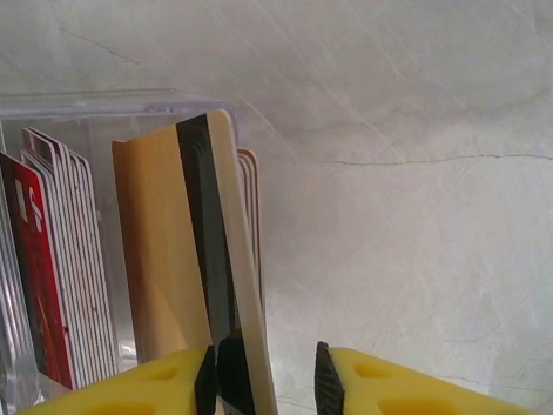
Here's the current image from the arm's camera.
Q: distance between the surface at [241, 109] and the surface at [44, 85]? Tell me briefly. Answer: Roughly 67 mm.
Which has the lower depth value, the surface at [44, 85] or the surface at [371, 403]? Tell me briefly. Answer: The surface at [371, 403] is nearer the lens.
What's the distance to the surface at [86, 175] from the camera position? Tell me briefly. Answer: The camera is 98 mm from the surface at [86, 175].
Can you tell how far the surface at [241, 109] is from the camera? Tell me briefly. Answer: 155 mm or so.
Distance of the surface at [371, 403] relative to the surface at [544, 212]? Tell me briefly. Answer: Approximately 131 mm.
Estimate the distance between the camera and the surface at [521, 119]. Tell me briefly. Answer: The surface at [521, 119] sits about 159 mm away.
